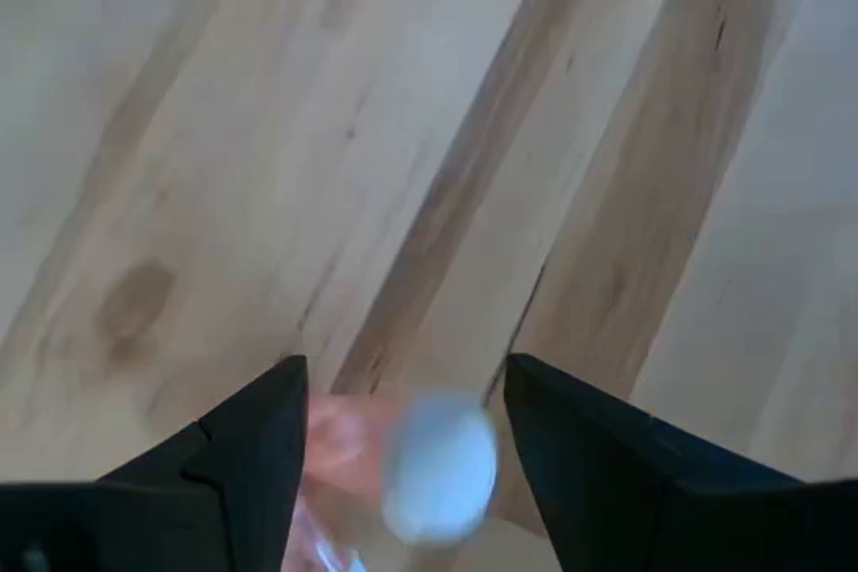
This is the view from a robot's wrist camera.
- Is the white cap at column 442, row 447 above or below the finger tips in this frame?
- below
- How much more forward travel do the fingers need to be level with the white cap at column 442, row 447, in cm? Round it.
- approximately 4 cm
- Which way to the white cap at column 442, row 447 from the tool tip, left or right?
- right
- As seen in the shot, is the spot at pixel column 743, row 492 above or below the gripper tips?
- below
